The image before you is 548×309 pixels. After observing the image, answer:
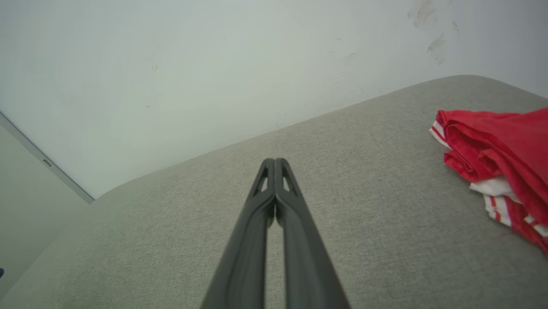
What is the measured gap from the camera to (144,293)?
26.5 centimetres

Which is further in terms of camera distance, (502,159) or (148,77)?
(148,77)

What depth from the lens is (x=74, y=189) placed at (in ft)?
3.145

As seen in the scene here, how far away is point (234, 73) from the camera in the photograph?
62.0cm

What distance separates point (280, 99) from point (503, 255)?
0.572 meters

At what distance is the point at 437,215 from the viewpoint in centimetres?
20.3

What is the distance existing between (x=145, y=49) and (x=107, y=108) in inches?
11.01

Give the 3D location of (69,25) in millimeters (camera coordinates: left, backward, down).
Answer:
(614, -592, -382)

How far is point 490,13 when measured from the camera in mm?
475

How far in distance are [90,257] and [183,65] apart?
52.4 centimetres

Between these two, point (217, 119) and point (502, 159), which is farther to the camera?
point (217, 119)

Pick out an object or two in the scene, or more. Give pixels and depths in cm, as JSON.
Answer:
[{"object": "pale wall", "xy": [213, 64], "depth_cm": 61.4}, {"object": "garment", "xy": [501, 158], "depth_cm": 18.1}]

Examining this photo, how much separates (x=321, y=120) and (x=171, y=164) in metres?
0.640

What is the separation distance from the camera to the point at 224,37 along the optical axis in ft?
1.882

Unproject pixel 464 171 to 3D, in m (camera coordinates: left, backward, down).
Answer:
(-0.199, -0.212, 0.020)

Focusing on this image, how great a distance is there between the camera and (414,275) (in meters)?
0.175

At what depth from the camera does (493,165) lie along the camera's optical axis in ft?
0.620

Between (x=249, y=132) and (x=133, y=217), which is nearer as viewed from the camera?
(x=133, y=217)
